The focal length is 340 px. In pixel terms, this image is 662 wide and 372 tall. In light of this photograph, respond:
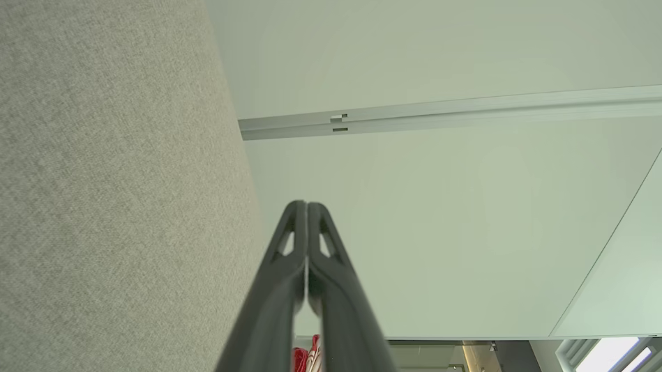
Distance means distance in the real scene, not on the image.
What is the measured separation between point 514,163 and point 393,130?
0.962ft

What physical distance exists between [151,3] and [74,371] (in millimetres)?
220

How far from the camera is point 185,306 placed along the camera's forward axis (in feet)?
0.788

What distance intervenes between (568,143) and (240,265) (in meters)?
0.778

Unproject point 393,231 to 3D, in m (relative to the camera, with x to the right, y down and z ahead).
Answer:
(0.173, 0.127, 0.971)

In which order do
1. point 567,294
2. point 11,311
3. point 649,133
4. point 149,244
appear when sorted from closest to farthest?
point 11,311
point 149,244
point 649,133
point 567,294

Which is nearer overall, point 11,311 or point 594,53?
point 11,311

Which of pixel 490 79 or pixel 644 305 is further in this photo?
pixel 644 305

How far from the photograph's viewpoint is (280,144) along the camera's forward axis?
31.46 inches

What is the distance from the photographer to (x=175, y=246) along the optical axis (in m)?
0.232

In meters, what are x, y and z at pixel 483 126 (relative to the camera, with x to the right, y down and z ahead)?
(0.323, -0.128, 0.769)

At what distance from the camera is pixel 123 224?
18.0 centimetres

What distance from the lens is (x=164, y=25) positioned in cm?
22.8

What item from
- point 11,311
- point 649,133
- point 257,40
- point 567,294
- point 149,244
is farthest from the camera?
point 567,294

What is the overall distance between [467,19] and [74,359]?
27.95 inches

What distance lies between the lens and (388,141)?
0.792 meters

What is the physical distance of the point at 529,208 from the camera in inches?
35.48

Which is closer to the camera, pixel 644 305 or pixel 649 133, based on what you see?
pixel 649 133

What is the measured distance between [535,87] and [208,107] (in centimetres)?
67.5

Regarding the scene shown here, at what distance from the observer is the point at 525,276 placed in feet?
3.456

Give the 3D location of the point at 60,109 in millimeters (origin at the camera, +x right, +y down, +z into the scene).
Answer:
(-121, -35, 140)

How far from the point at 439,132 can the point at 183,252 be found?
659mm

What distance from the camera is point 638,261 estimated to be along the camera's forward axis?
1012 mm
